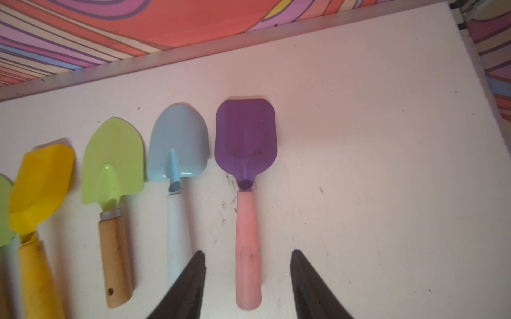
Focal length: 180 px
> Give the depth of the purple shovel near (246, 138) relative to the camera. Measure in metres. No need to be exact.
0.19 m.
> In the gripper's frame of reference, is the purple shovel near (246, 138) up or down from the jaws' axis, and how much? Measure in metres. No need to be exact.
Up 0.02 m.
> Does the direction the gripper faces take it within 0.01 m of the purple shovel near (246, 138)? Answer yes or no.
No.
